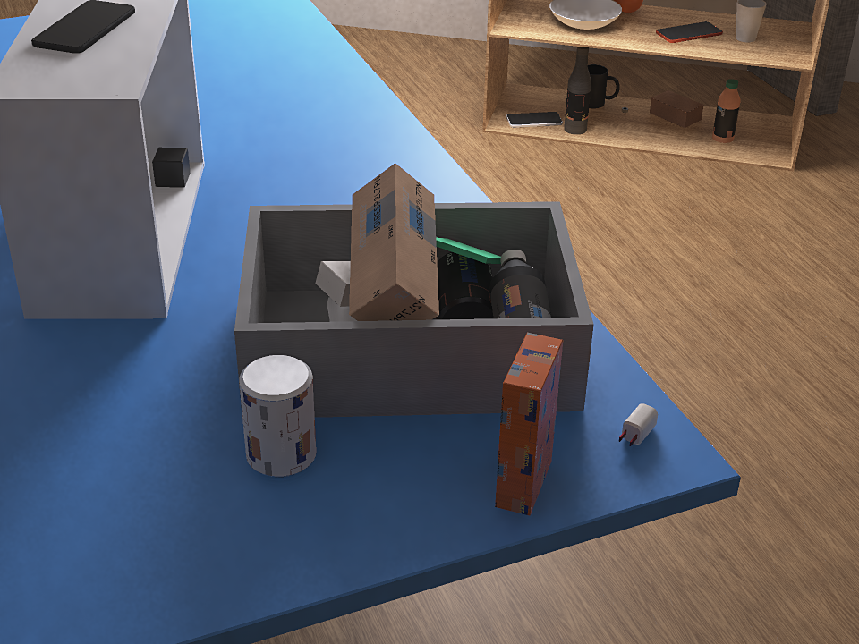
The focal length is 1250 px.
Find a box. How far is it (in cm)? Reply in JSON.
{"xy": [394, 249], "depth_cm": 133.9}
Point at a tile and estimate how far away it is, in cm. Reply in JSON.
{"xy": [467, 250], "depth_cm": 144.0}
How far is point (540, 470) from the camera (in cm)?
126.7
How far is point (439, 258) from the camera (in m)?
1.562
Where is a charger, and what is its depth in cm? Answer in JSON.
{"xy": [639, 424], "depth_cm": 133.9}
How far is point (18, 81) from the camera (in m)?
1.392
